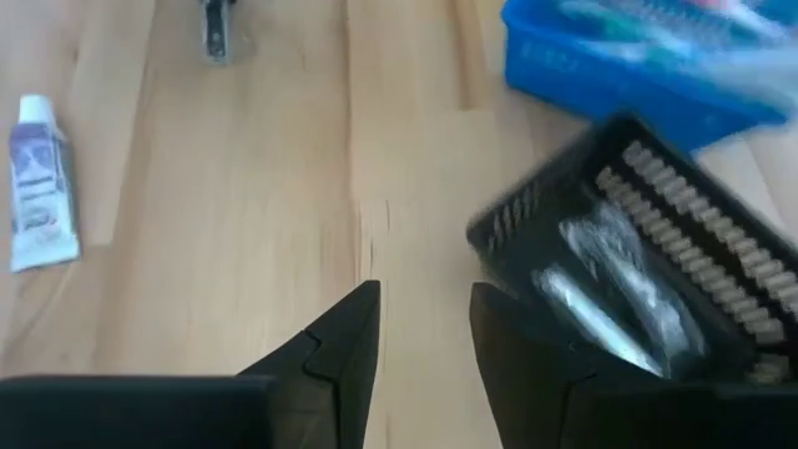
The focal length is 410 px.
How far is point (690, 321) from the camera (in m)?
0.212
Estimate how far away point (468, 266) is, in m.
0.228
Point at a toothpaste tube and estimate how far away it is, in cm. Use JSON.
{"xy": [45, 243], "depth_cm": 22.4}
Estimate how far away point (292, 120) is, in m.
0.258
